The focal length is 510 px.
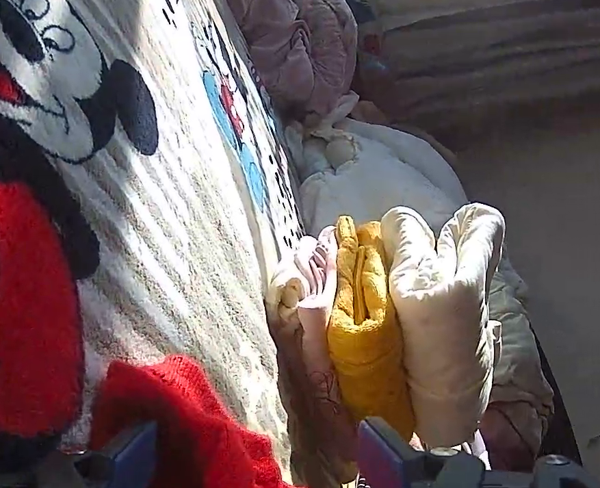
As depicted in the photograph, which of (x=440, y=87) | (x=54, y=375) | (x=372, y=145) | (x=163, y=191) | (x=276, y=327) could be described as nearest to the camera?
(x=54, y=375)

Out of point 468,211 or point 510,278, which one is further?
point 510,278

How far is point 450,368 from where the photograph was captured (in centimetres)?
44.0

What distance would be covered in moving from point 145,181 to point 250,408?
0.163 m

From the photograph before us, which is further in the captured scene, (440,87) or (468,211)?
(440,87)

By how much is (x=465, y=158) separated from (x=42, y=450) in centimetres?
204.9

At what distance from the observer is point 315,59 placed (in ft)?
4.411

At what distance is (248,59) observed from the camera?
1.129 m

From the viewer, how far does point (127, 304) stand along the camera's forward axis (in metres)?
0.193

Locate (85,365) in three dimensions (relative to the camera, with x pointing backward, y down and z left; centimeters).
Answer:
(-15.0, 3.8, 6.9)

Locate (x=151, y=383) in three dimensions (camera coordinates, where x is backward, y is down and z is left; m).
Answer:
(-0.161, 0.046, 0.049)

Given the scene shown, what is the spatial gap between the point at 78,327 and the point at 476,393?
0.413 m

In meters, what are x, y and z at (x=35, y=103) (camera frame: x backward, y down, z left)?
(-0.167, -0.055, 0.096)

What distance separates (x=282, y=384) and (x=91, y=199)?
272 mm

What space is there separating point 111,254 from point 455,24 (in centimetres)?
177.1

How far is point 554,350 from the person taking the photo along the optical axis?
1.459m

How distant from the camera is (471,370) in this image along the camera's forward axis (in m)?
0.445

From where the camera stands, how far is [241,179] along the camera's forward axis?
21.03 inches

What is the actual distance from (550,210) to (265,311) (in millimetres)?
1653

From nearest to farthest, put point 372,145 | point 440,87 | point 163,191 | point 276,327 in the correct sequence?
point 163,191
point 276,327
point 372,145
point 440,87

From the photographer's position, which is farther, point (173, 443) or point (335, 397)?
point (335, 397)

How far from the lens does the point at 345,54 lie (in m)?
1.408

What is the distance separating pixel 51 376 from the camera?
0.129 meters
